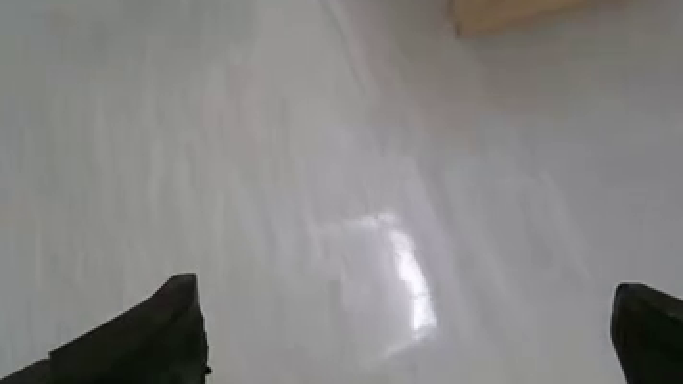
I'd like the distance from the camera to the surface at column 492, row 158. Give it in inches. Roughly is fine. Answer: 12 inches
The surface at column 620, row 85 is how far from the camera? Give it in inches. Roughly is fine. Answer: 12 inches
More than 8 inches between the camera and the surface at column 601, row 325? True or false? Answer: true
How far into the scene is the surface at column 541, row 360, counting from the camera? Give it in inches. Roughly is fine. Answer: 11 inches
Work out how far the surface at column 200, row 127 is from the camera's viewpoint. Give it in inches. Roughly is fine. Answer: 11 inches
